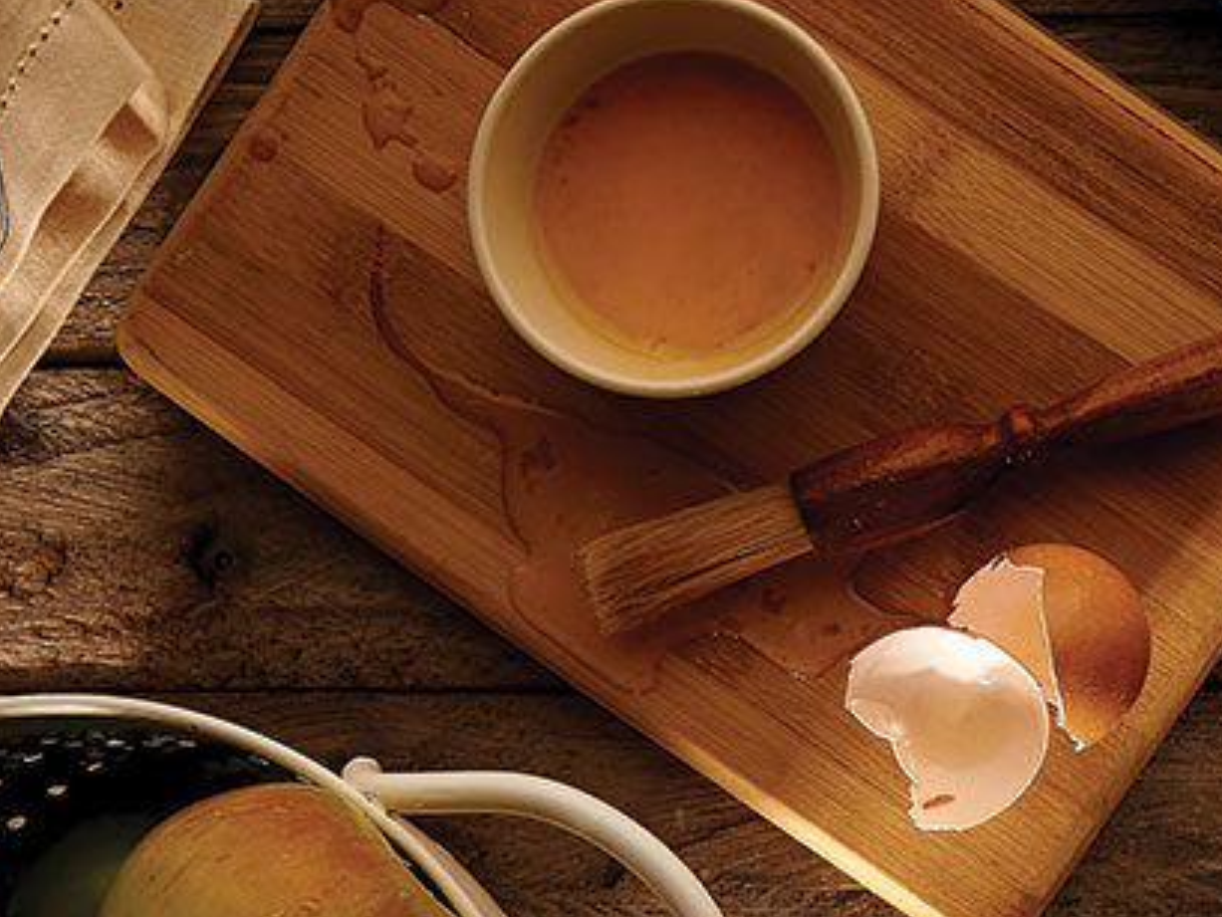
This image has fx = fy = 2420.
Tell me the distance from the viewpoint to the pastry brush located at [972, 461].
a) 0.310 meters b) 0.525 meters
b)
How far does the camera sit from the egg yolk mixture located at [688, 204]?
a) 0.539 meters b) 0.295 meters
a)
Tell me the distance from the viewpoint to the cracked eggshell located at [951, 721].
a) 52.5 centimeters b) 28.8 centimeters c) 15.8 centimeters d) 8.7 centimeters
a)
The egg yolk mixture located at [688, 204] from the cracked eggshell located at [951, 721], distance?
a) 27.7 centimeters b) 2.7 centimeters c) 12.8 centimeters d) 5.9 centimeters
c)
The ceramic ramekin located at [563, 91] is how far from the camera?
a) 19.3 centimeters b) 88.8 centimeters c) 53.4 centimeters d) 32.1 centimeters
c)
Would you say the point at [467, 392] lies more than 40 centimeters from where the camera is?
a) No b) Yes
b)
